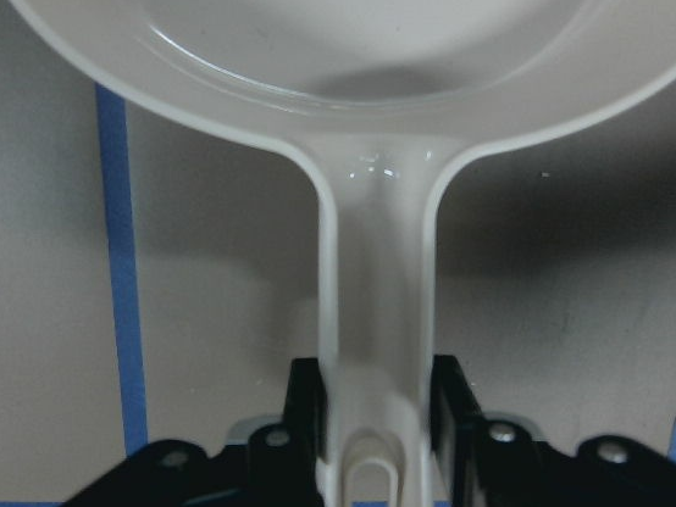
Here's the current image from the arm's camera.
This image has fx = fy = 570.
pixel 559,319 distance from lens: 0.232 m.
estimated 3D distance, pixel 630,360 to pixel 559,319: 0.038 m.
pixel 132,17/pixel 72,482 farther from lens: Pixel 72,482.
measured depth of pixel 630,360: 0.239 m.
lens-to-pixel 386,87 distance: 0.206 m.
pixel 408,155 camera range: 0.157 m.
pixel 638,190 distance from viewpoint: 0.218 m.
